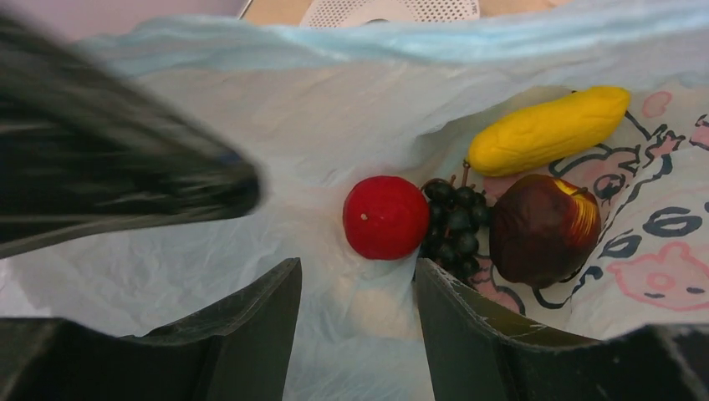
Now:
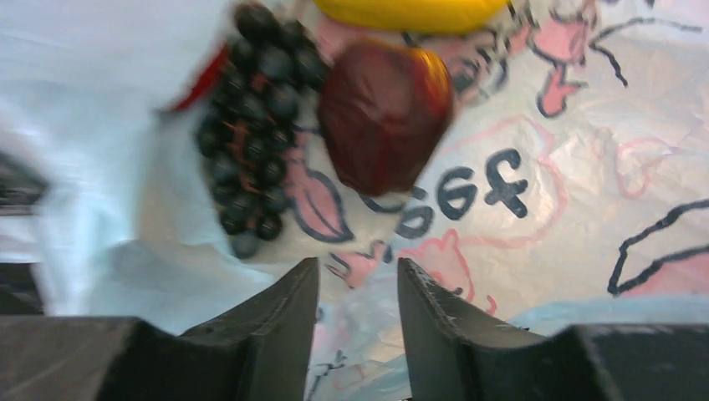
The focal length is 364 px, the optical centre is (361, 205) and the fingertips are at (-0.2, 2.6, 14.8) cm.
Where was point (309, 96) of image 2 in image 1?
[483, 233]
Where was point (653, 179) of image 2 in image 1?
out of view
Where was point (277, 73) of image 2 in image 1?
[460, 225]
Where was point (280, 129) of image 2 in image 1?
[466, 260]
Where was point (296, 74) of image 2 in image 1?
[472, 222]
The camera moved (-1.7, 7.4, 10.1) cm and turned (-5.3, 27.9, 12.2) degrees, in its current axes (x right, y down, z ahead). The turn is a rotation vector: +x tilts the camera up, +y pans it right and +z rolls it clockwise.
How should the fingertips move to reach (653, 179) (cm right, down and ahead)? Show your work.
Same point in image 1: out of view, so can't triangulate
Depth ≈ 24.0 cm
Right of the camera ≈ 19.5 cm
Down from the camera ≈ -1.8 cm
From the fingertips = (right, down, depth) - fingertips = (19.5, -1.8, 24.0) - (-0.2, 2.6, 14.8) = (19.7, -4.4, 9.2) cm
Between the fingers? no
